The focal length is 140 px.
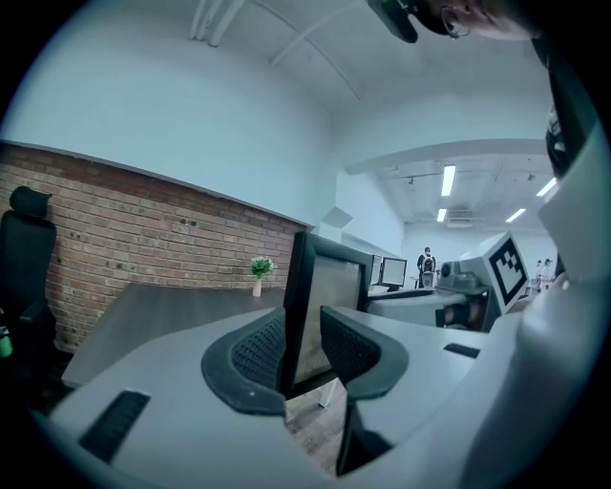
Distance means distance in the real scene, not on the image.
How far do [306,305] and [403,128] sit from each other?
5.817 ft

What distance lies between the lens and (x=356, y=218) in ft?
7.007

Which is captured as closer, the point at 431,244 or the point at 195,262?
the point at 195,262

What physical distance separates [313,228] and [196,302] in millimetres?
1218

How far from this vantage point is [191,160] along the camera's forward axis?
2.305ft

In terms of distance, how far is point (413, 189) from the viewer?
3049 mm

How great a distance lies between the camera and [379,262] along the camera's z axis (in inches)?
86.50

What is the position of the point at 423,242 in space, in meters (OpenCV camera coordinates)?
(4.225, 0.054, 4.218)

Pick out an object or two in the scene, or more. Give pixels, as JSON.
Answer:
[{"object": "brick wall", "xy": [144, 229]}, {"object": "black chair", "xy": [24, 264]}]

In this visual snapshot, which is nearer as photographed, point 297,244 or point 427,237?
point 297,244

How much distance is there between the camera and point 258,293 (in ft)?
3.356

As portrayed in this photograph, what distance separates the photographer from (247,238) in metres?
1.144

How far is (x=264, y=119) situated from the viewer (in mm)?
1022

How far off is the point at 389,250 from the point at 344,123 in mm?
3177

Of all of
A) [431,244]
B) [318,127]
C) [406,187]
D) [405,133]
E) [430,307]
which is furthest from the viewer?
[431,244]

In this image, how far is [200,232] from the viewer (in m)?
0.894

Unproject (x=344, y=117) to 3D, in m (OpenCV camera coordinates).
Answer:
(0.555, -1.658, 1.565)

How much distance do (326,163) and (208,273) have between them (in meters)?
1.592
